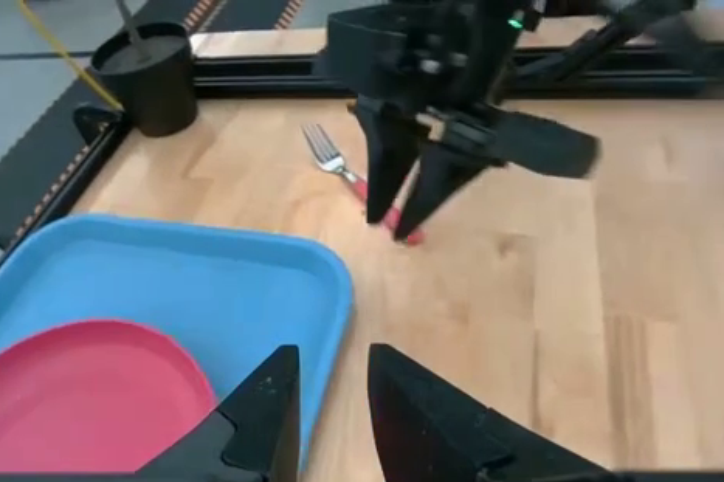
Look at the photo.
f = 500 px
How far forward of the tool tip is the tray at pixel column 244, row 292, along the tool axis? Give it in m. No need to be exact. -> 0.32m
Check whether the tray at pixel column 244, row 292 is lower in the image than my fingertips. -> No
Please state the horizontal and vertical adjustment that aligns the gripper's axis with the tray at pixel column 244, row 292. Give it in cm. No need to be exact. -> Left by 5cm / down by 10cm
